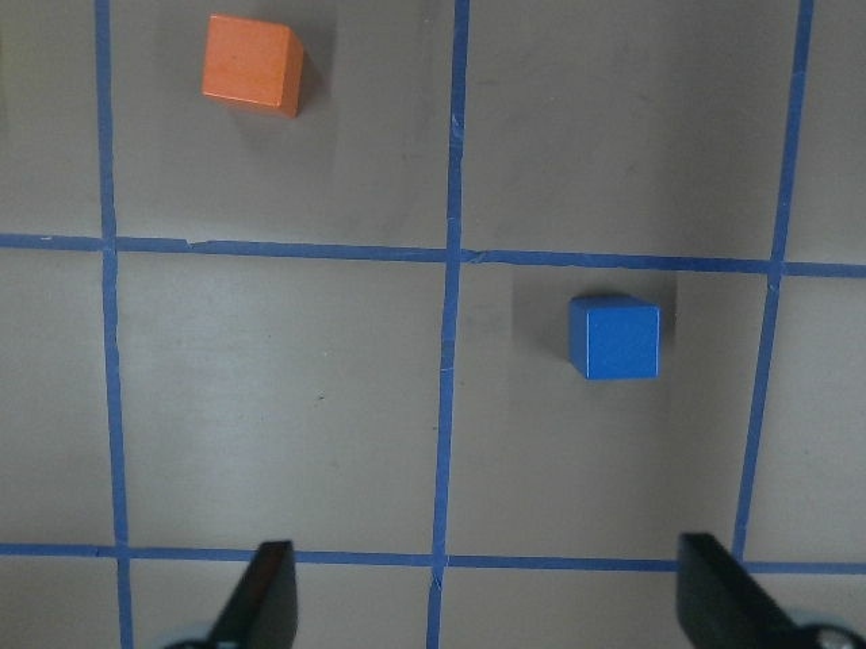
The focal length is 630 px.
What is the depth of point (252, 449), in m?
0.47
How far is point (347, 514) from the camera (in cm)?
48.2
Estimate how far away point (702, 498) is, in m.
0.49
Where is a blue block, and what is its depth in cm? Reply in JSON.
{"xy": [614, 330], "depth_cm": 41.2}
